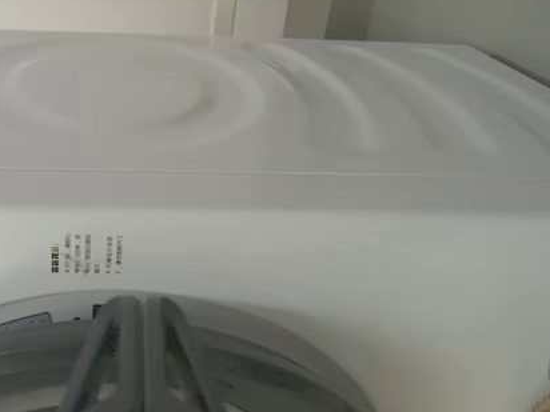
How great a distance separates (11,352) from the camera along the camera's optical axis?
35.6 cm

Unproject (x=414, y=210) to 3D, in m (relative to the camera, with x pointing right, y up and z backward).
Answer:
(0.080, -0.003, -0.413)

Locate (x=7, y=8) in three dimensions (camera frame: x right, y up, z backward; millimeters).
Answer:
(-440, 333, -1021)

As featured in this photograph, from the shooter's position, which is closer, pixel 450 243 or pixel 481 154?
pixel 450 243

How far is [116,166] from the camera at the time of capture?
41.0 cm

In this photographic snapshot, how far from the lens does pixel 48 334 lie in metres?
0.363

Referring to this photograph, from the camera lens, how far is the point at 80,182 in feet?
1.269

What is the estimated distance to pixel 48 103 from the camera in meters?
0.485

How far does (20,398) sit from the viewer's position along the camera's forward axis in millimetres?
397

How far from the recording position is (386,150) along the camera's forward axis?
0.484 metres

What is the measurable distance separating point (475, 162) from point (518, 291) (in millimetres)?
91

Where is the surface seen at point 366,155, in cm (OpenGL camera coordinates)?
(6.1, 3.5, -47.2)

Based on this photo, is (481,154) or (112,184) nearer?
(112,184)

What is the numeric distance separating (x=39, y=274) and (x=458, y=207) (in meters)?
0.256

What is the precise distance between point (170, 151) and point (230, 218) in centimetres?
8.0

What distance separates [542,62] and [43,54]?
1.578 feet

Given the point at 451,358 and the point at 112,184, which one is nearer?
the point at 112,184

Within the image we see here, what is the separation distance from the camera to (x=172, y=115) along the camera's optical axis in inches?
19.50

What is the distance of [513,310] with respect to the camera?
0.465 m

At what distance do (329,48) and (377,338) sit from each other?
0.352 metres

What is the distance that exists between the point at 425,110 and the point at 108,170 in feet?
0.918
